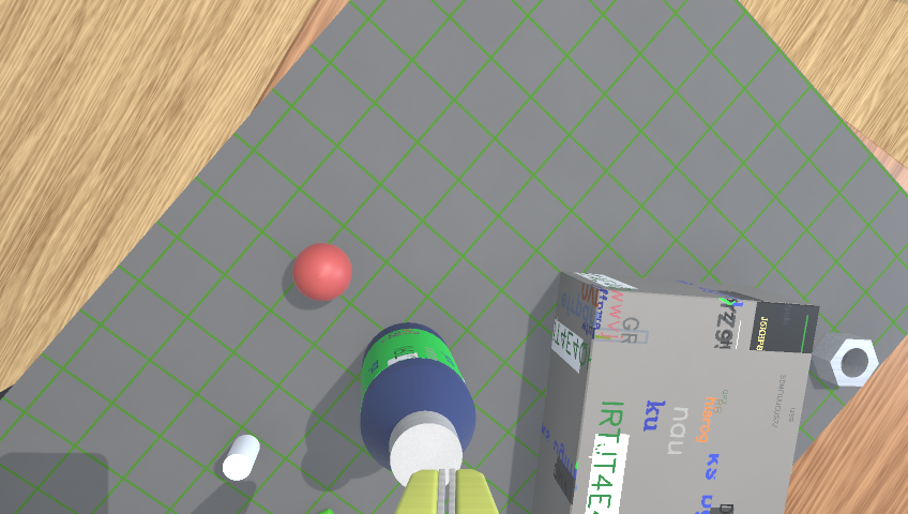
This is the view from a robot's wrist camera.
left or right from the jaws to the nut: right
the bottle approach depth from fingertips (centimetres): 10.2
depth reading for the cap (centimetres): 32.2
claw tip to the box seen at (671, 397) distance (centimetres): 21.6
